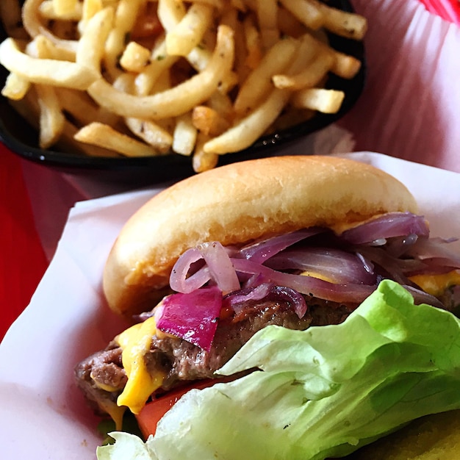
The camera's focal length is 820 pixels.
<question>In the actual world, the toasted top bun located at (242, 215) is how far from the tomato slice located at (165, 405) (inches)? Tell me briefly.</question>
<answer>About 2.6 inches.</answer>
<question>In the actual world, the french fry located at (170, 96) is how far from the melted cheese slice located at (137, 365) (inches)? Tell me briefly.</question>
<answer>About 4.9 inches.</answer>
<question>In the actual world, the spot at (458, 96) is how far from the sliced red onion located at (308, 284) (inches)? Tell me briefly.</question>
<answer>About 5.6 inches.</answer>
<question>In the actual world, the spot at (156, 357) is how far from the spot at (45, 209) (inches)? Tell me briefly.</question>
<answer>About 6.0 inches.</answer>
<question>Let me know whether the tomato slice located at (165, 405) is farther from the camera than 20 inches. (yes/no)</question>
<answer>No</answer>
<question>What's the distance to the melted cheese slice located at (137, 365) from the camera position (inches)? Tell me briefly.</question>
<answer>Estimated at 10.1 inches.</answer>
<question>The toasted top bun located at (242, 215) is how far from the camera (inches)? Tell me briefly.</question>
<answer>About 10.6 inches from the camera.</answer>
